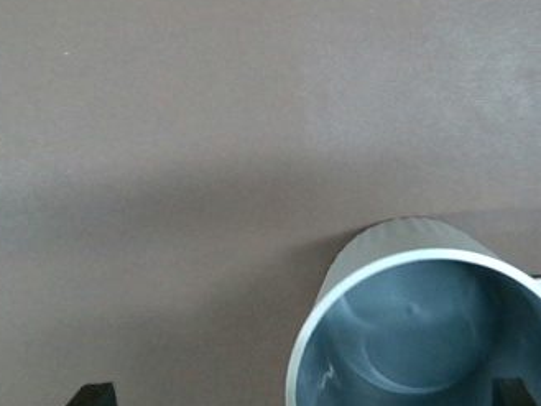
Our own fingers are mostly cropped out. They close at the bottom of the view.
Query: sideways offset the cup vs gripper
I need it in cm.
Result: 4.2 right
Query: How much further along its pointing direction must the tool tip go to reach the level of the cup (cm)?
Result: 9.6
